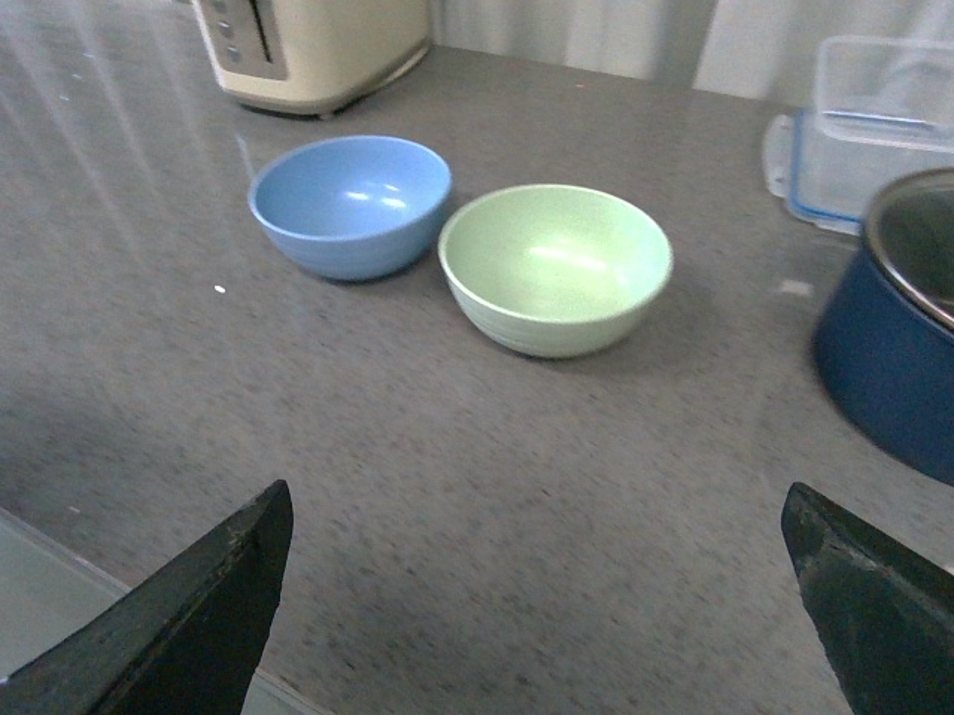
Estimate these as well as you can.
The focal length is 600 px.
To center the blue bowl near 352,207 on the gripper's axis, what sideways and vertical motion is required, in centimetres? You'd move 10.5 cm left and 5.3 cm down.
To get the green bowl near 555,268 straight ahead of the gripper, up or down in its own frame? Go down.
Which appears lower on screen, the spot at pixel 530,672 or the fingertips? In the 2D image, the spot at pixel 530,672 appears lower than the fingertips.
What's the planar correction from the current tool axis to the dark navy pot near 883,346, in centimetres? It's 18.8 cm right and 6.5 cm down.
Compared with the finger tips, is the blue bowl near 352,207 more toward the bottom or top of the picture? The blue bowl near 352,207 is nearer the top of the picture than the finger tips.
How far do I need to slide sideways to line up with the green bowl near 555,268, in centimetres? That's 4.3 cm right.
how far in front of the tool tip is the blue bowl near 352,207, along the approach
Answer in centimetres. 37.4 cm ahead.
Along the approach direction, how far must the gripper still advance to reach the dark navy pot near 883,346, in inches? Around 6.9 in to go.
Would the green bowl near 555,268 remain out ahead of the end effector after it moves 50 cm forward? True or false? false
